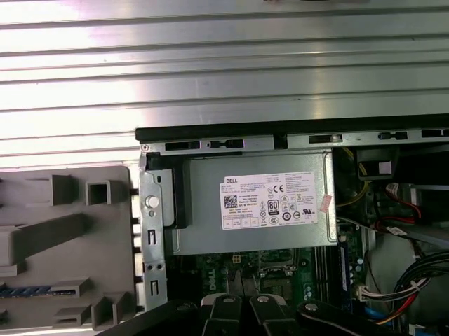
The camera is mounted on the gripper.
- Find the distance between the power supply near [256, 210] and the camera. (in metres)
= 0.224
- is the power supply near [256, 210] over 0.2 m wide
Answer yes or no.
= No.
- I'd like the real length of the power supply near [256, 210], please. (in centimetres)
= 11.1
